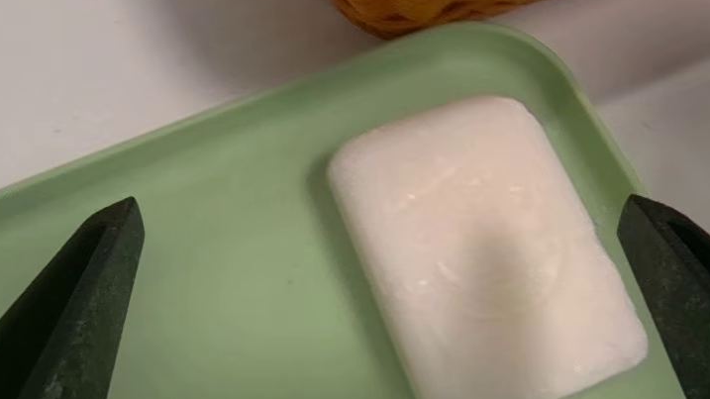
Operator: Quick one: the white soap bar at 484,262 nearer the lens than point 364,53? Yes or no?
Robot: Yes.
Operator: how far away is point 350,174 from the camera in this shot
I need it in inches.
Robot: Somewhere near 7.0 in.
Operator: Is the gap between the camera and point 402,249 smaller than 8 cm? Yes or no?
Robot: No.
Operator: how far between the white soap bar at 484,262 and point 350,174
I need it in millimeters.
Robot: My estimate is 43 mm.
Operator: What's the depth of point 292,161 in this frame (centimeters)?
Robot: I'd estimate 20.8 cm.
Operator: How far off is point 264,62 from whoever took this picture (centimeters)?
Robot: Approximately 22.4 cm.
